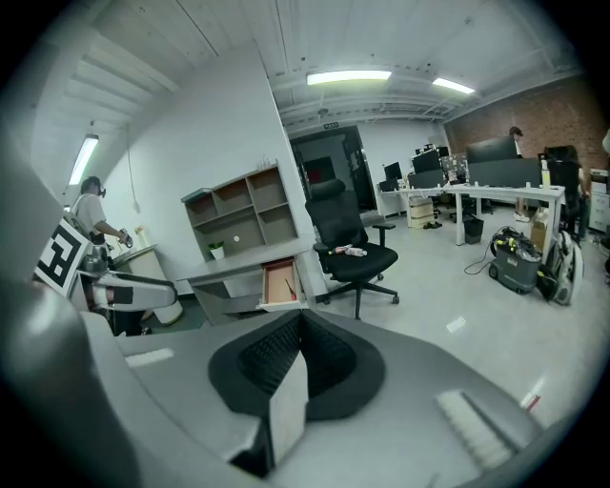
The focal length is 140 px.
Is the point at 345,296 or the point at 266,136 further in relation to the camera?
the point at 345,296

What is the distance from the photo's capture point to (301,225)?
46.28 inches

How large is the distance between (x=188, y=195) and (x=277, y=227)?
77.6 cm

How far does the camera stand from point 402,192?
91.55 inches

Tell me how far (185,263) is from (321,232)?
145.4cm

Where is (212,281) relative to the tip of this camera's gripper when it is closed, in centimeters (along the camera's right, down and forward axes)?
(-60.4, 25.9, 75.1)

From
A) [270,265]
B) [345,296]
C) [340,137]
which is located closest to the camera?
[270,265]

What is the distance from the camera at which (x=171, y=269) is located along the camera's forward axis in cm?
128.3

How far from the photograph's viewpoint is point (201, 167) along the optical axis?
1.054 m

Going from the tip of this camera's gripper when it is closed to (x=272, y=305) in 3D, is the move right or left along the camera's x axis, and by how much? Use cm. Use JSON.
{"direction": "left", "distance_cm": 14.3}

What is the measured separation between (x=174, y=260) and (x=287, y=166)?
152.2 centimetres

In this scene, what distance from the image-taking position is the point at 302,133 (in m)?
3.101

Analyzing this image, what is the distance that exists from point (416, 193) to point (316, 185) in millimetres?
1955

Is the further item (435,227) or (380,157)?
(380,157)

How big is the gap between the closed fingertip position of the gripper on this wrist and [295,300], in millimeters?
627

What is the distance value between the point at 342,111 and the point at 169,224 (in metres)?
3.929

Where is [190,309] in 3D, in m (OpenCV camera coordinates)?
(-1.174, 0.771, 1.186)

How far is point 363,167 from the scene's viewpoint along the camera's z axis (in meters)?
3.352

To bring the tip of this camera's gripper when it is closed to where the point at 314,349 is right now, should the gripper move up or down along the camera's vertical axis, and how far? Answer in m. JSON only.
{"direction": "down", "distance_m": 0.027}

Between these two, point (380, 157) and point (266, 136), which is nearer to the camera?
point (266, 136)

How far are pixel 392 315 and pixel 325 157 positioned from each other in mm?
4024

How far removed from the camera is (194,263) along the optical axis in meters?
1.258

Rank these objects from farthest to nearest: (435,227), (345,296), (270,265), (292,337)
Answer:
(435,227), (345,296), (270,265), (292,337)

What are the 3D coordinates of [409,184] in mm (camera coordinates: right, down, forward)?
(1896, -909, 2150)

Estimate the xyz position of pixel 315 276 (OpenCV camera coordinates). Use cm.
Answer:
(11.2, 37.6, 128.2)

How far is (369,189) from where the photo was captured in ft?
11.382

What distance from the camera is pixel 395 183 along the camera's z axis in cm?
259.2
